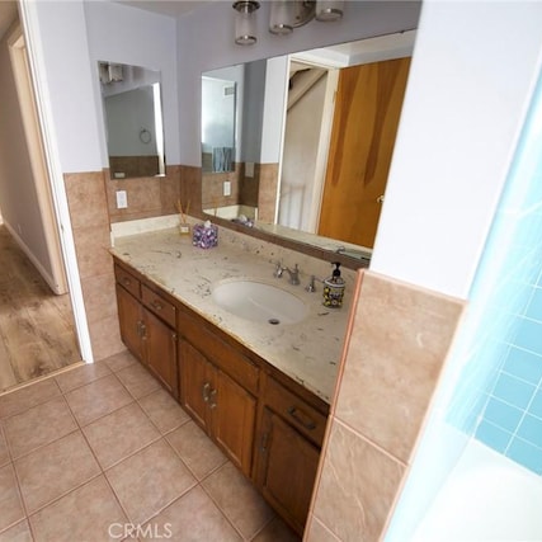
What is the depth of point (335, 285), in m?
1.412
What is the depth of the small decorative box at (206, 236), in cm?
211.5
